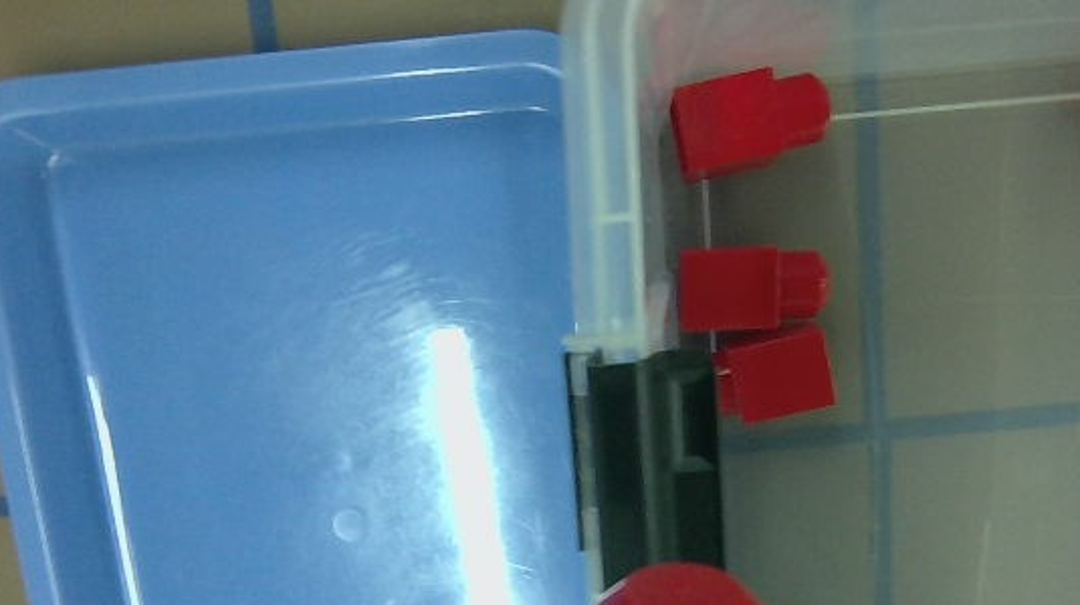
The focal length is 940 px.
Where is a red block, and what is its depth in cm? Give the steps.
Pixel: (735, 122)
Edges: (676, 137), (829, 100)
Size in the image = sqrt((829 - 676)^2 + (137 - 100)^2) = 157 px
Real size: about 6.0 cm
Distance from the camera = focal length * real size / size in the image = 940 * 6.0 / 157 = 35.9 cm
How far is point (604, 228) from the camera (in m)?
0.222
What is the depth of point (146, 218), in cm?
39.1
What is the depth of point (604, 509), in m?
0.232
